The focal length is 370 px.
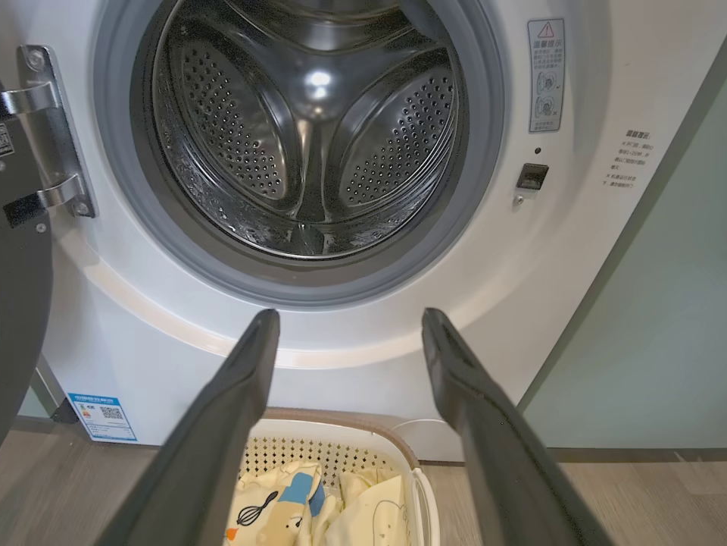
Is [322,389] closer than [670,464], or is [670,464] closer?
[322,389]

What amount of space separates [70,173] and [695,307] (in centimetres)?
63.0

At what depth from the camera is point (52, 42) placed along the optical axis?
24.5 centimetres

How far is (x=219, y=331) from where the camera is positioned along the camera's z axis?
419 mm

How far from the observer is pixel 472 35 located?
0.25 m

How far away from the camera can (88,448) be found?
1.842ft

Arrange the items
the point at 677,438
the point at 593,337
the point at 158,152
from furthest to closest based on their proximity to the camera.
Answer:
the point at 677,438
the point at 593,337
the point at 158,152

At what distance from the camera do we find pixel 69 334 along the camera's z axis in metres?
0.40

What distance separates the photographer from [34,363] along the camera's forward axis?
302 mm

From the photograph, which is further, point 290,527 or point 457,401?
point 290,527

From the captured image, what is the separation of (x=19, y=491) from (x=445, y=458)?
62.7cm

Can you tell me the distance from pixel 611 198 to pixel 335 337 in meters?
0.30

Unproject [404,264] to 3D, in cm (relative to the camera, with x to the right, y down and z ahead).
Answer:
(4.0, -0.8, 37.6)

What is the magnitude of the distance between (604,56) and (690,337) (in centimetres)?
36.0

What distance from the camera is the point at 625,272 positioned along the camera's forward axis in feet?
1.21

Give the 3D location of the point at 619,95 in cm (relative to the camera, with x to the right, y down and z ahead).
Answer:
(18.6, -12.9, 26.7)

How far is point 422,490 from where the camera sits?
410 mm

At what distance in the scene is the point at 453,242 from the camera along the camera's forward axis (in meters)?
0.36

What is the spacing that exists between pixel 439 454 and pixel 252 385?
1.858ft

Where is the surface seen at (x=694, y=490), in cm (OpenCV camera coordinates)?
(56.8, 37.4, 63.1)

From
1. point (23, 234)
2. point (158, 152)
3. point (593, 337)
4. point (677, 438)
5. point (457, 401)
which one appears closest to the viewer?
point (457, 401)

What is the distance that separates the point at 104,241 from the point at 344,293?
0.791 ft

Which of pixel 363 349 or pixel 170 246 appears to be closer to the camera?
pixel 170 246
